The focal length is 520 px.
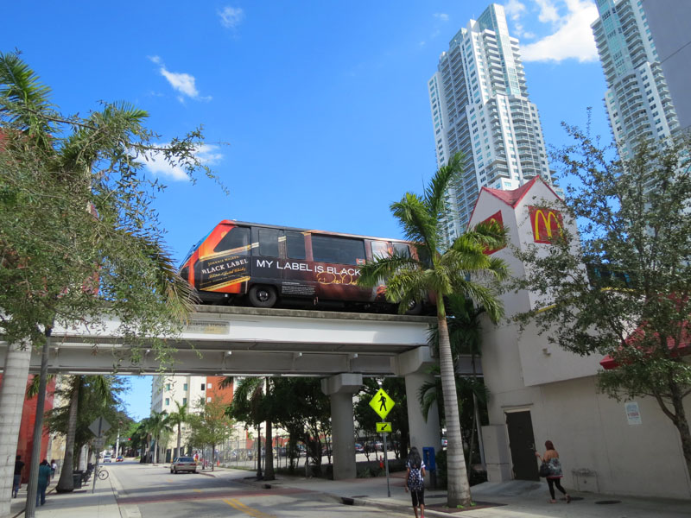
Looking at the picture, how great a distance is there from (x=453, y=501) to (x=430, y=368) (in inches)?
248

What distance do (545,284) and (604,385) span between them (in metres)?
2.38

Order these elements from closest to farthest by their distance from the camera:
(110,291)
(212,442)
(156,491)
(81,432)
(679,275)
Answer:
(110,291) < (679,275) < (156,491) < (81,432) < (212,442)

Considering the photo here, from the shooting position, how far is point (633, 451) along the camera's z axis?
12.7 metres

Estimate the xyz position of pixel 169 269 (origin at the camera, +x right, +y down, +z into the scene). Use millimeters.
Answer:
(-3664, 225, 10867)

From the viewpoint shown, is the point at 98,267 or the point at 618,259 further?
the point at 618,259

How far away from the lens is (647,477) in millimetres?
12305

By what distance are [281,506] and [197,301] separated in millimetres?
6596

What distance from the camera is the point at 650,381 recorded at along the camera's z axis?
9305mm

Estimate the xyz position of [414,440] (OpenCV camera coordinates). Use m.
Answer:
(2.45, 6.48, 18.58)

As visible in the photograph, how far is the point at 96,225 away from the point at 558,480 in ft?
38.3

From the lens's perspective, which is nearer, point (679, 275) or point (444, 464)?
point (679, 275)

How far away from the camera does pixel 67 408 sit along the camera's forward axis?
28.7 m

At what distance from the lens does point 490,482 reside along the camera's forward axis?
16.4 meters

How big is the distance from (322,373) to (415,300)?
629 cm

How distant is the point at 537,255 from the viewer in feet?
55.9

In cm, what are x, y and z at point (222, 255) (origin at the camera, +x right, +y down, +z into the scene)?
(-392, -12, 1662)

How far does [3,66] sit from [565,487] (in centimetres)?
1624

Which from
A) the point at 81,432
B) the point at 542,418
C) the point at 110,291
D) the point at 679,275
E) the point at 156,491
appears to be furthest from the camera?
the point at 81,432

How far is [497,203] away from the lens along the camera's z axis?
1828cm

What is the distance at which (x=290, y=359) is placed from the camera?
68.4ft

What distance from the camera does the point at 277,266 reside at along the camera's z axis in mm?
17609

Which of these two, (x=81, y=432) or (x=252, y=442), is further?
(x=252, y=442)
